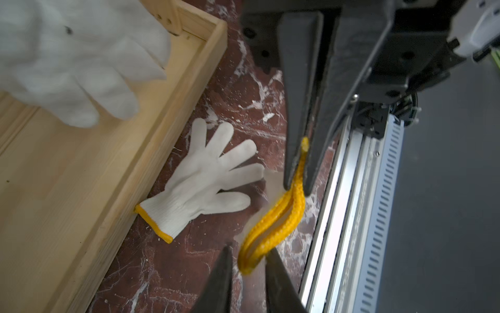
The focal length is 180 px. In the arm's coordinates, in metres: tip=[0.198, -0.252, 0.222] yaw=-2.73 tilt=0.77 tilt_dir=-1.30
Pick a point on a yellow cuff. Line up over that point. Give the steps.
Yellow cuff: at (138, 210)
Going straight down, the gripper lands at: (249, 254)
Gap right in the image ≈ -0.141 m
Gap up in the image ≈ 0.024 m
Image right, in the arm's axes = (cos(yaw), sin(yaw)) = (cos(-2.73), sin(-2.73)) = (-0.916, -0.400)
Image up, in the arm's axes = (-sin(yaw), cos(yaw)) = (0.400, -0.916)
Move = gap right · image right + gap up · image up = -0.141 · (-0.916, -0.400) + 0.024 · (0.400, -0.916) = (0.139, 0.034) m
Target = tip + move = (0.198, -0.252) + (0.139, 0.034) = (0.337, -0.218) m
Length of the move = √(0.139² + 0.034²) = 0.143 m
Already lined up (within 0.02 m)? 0.143 ≥ 0.02, so no
